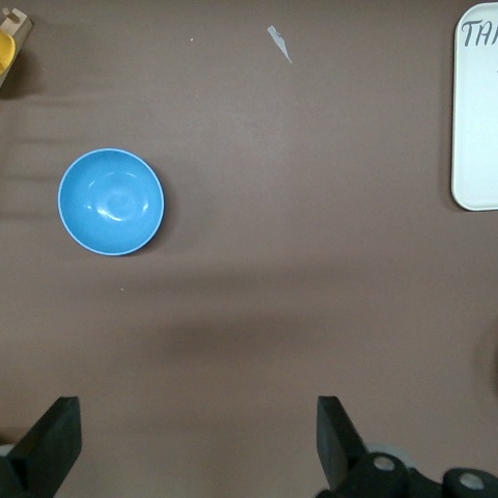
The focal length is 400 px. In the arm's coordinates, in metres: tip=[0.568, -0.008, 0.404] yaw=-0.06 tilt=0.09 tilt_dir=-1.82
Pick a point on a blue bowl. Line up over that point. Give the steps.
Blue bowl: pixel (110, 192)
Spot straight below the gripper: (223, 247)
Offset right in the image ≈ -0.148 m
Offset up in the image ≈ 0.079 m
Image right, in the arm's axes = (cos(yaw), sin(yaw)) = (cos(-0.06), sin(-0.06)) = (0.998, -0.060)
Image up, in the arm's axes = (-sin(yaw), cos(yaw)) = (0.060, 0.998)
Move = offset right · image right + offset up · image up = -0.148 · (0.998, -0.060) + 0.079 · (0.060, 0.998) = (-0.143, 0.088) m
New position = tip + move = (0.568, -0.008) + (-0.143, 0.088) = (0.425, 0.080) m
Distance to move = √((-0.143)² + 0.088²) = 0.168 m
Lined up to begin with (within 0.02 m)? 0.168 ≥ 0.02, so no
